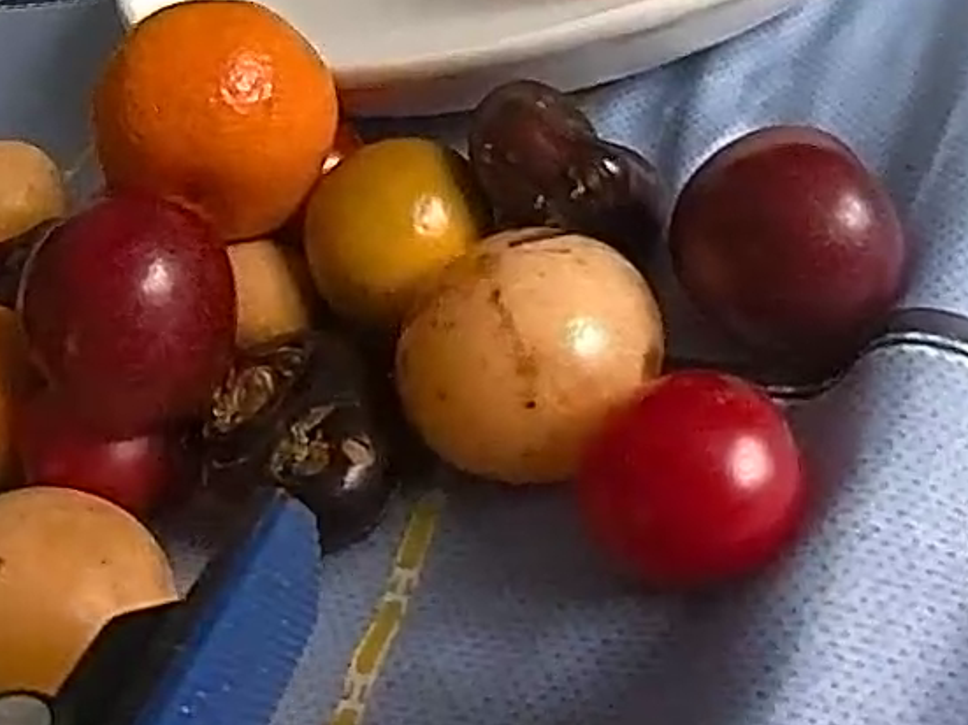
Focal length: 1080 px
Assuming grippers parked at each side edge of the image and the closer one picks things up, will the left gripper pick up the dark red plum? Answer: No.
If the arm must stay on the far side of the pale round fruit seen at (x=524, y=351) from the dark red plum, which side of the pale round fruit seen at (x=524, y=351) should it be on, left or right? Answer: Left.
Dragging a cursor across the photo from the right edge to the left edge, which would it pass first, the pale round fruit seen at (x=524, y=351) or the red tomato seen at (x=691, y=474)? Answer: The red tomato.
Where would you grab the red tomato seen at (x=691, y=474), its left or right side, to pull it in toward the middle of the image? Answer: Left.
